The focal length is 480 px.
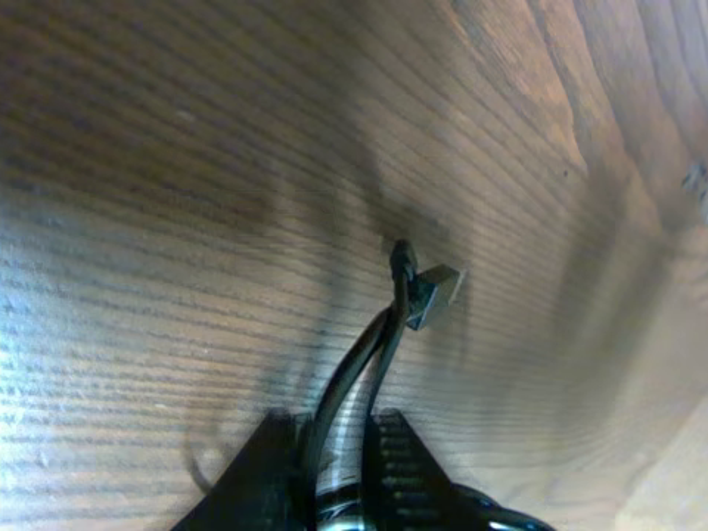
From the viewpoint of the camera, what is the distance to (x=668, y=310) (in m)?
0.38

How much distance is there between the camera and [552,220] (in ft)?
0.67

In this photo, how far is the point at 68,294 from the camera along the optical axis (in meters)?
0.10

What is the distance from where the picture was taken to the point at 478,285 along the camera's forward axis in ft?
0.64

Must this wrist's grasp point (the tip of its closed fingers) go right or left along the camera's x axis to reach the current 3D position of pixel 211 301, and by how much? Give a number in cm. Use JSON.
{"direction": "left", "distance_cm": 3.2}

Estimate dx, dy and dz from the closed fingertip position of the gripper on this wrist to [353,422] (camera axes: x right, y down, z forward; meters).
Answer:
(0.004, 0.026, 0.088)

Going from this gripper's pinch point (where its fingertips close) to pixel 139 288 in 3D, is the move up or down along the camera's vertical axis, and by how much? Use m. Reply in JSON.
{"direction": "up", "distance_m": 0.029}

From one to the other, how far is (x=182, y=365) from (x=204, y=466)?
0.04 m

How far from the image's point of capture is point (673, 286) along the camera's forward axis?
35.5 cm

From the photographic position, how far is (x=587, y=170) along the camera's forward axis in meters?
0.20

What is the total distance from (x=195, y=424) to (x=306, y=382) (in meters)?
0.04

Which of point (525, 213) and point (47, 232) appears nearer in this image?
point (47, 232)

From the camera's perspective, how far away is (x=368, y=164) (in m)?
0.13

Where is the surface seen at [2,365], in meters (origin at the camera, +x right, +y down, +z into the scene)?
(-0.074, 0.021, 0.097)

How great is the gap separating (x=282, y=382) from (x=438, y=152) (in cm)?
8.6

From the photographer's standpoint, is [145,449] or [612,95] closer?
[145,449]

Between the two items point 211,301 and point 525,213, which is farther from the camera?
point 525,213

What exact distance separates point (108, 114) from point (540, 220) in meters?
0.17

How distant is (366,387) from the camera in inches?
7.00

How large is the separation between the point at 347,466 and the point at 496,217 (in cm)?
11.5

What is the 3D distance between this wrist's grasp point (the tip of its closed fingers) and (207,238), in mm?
53

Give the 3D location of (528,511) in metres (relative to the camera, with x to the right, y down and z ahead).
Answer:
(0.149, 0.209, 0.411)

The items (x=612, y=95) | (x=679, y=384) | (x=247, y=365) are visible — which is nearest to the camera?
(x=247, y=365)

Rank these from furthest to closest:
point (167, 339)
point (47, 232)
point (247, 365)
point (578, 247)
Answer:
point (578, 247) → point (247, 365) → point (167, 339) → point (47, 232)

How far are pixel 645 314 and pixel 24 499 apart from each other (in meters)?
0.37

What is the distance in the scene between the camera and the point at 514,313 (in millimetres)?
224

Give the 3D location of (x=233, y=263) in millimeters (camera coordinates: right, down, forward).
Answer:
(-30, -1, 119)
